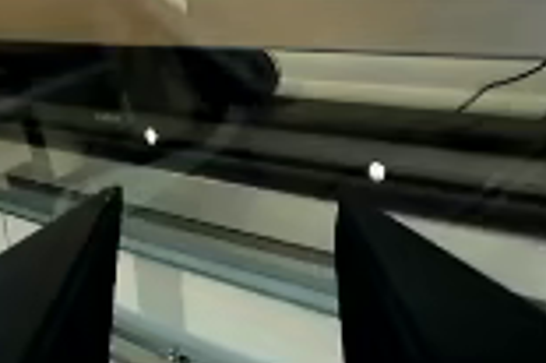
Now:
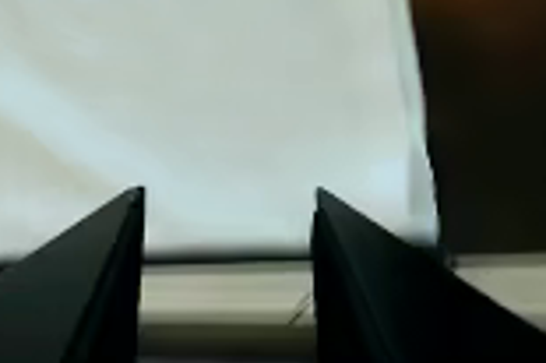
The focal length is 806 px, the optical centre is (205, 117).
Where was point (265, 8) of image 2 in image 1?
out of view
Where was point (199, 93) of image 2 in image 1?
out of view
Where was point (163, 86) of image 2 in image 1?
out of view
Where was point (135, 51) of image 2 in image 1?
out of view
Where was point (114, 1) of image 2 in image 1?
out of view
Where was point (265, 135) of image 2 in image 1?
out of view
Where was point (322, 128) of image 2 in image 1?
out of view
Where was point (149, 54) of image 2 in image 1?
out of view
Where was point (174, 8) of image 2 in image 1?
out of view
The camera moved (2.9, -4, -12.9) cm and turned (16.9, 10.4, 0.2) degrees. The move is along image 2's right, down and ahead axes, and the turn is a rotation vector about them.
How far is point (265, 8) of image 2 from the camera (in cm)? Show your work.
Match in image 1: out of view, so can't triangulate
Depth by eye: about 36.0 cm
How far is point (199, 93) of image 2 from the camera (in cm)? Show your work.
Match in image 1: out of view, so can't triangulate
Depth by eye: about 37.9 cm
